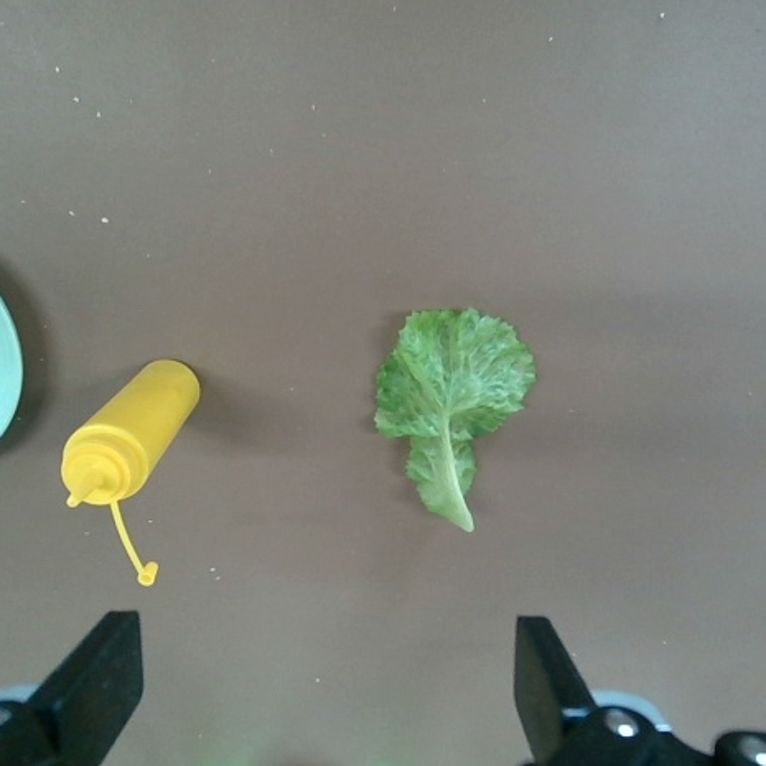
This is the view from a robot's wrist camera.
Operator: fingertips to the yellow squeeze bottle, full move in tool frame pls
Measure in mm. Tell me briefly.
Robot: 129 millimetres to the left, 8 millimetres up and 179 millimetres forward to get there.
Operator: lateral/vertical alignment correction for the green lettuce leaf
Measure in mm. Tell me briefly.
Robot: Jog 75 millimetres to the right and 43 millimetres up.
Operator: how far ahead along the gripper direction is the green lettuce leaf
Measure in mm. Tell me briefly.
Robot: Around 314 millimetres forward.
